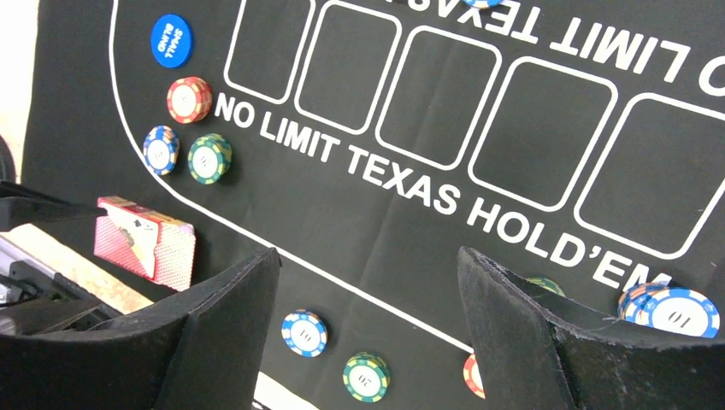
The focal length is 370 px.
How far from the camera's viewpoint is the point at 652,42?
231 millimetres

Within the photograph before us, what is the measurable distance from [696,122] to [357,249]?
0.814 feet

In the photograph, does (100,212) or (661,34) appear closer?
(661,34)

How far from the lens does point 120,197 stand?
405mm

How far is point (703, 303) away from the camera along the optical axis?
0.223 m

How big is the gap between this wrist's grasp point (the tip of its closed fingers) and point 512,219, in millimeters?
166

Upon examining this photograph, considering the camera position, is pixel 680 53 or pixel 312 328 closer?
pixel 680 53

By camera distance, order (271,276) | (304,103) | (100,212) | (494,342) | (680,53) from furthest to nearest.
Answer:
1. (100,212)
2. (304,103)
3. (680,53)
4. (271,276)
5. (494,342)

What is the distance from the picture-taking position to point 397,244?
30.6 centimetres

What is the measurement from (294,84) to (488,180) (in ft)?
0.591

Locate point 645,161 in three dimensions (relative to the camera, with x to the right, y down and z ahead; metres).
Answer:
(0.180, -0.032, 0.240)

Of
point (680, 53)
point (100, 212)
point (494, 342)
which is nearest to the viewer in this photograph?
point (494, 342)

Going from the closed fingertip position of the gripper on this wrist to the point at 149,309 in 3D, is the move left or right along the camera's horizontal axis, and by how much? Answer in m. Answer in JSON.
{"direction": "left", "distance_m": 0.049}

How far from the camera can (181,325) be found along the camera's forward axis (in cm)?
7.4

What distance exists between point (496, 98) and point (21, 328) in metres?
0.416

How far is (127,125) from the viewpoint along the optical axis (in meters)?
0.390

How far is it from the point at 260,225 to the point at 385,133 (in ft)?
0.483

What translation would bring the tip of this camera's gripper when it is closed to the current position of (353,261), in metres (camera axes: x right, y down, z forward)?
(-0.012, 0.019, 0.173)

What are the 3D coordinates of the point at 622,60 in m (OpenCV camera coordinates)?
(0.164, -0.097, 0.237)

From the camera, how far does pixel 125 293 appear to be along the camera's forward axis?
425 millimetres

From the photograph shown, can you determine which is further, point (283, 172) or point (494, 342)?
point (283, 172)

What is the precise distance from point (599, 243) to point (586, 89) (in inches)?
4.14

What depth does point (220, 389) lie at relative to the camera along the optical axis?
92 millimetres

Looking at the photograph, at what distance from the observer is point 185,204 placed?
37.6 centimetres

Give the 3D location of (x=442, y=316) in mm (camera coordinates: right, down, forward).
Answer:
(59, 86, 301)

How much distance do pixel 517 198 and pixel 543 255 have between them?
0.150 feet

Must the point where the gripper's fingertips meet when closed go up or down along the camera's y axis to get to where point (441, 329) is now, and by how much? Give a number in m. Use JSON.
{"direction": "down", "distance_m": 0.071}
